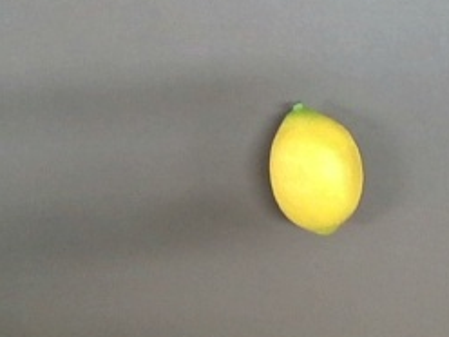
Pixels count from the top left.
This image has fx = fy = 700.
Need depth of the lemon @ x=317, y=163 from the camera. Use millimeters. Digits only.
466
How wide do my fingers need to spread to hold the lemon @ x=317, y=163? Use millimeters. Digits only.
69
